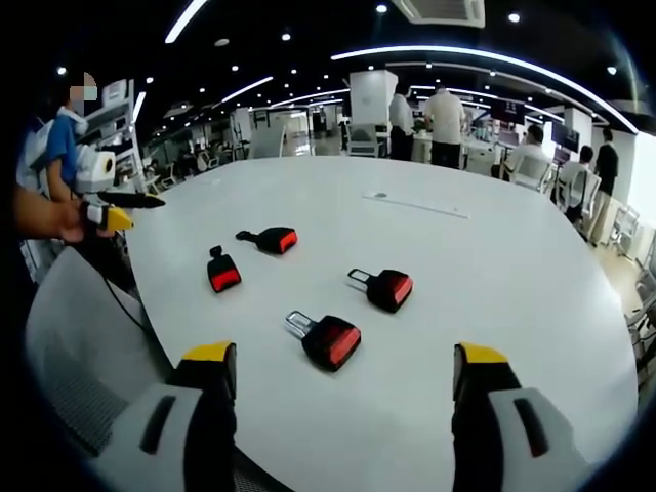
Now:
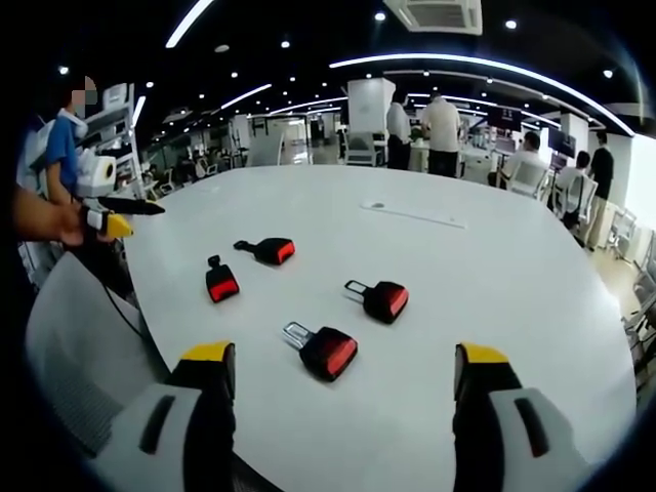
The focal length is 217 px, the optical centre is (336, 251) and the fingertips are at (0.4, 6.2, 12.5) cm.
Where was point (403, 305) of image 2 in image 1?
[407, 294]
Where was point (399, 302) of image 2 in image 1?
[403, 291]
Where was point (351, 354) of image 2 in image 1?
[354, 343]
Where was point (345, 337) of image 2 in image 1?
[349, 326]
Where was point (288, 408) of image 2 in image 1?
[290, 399]
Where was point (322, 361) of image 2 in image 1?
[325, 350]
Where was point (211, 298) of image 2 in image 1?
[213, 288]
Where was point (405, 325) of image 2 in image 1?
[409, 314]
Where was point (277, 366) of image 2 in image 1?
[279, 356]
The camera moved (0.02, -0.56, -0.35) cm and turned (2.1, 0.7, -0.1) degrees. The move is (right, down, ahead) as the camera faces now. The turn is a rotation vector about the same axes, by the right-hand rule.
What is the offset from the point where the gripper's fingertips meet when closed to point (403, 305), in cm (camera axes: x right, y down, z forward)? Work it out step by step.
Match in image 1: (407, 294)
Lens distortion: small
Without the rotation = (407, 294) rotated by (-2.1, -0.7, 0.1) degrees = (405, 302)
Shift in y = 302 - 305 = -3 px, too small to triangulate
Estimated depth ≈ 26.7 cm
Right of the camera ≈ 8.7 cm
Down from the camera ≈ 7.1 cm
Offset = (right, down, depth) - fingertips = (8.7, 7.1, 26.7) - (0.4, 6.2, 12.5) = (8.3, 0.9, 14.2) cm
Between the fingers? no
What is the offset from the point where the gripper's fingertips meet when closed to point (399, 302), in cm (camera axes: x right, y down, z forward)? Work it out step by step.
Match in image 1: (403, 291)
Lens distortion: small
Without the rotation = (403, 291) rotated by (-2.1, -0.7, 0.1) degrees = (401, 299)
Shift in y = 299 - 302 = -3 px, too small to triangulate
Estimated depth ≈ 26.0 cm
Right of the camera ≈ 7.9 cm
Down from the camera ≈ 6.5 cm
Offset = (right, down, depth) - fingertips = (7.9, 6.5, 26.0) - (0.4, 6.2, 12.5) = (7.5, 0.3, 13.5) cm
Between the fingers? no
